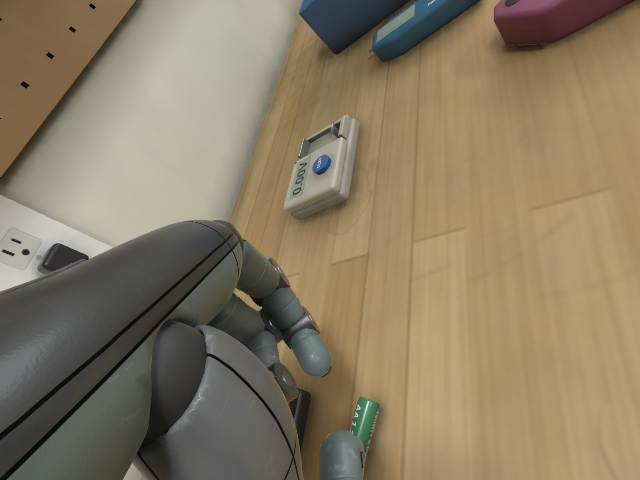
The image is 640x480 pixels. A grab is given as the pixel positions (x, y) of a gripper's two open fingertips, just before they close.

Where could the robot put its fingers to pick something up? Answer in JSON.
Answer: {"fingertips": [[291, 218], [351, 195]]}

